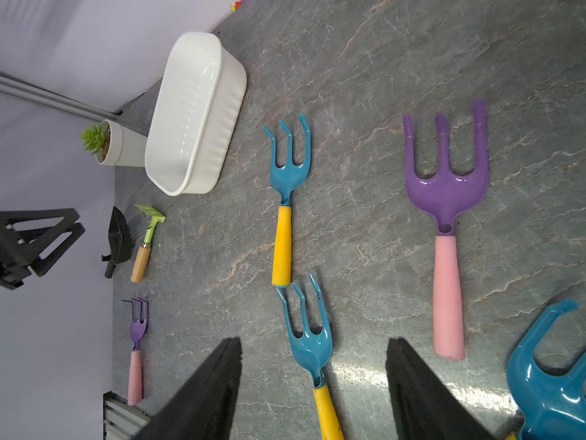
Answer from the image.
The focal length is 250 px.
(1) Please compute the straight-line distance between the purple three-pronged fork located at [447, 191] and the spot at pixel [158, 355]. Give it in cm. Round it. Digits only.
Solution: 60
(2) Would you say the white storage box located at [185, 114] is behind the purple three-pronged fork located at [447, 191], depth-wise, from the camera's view?
Solution: yes
(3) What distance is the spot at pixel [191, 270] from the camera at, in cm? Round it. Digits only.
Solution: 48
(4) 70 cm: is the spot at pixel [158, 355] farther than that from the camera?
Solution: no
(5) Would you say the spot at pixel [432, 355] lies more than 10 cm from where the camera is?
Solution: yes
(6) farther from camera: the spot at pixel [341, 101] than the spot at pixel [537, 20]?
Solution: yes
(7) So how far away from us is the spot at pixel [519, 197] in this picture, in cm? Round it. Digits only.
Solution: 20
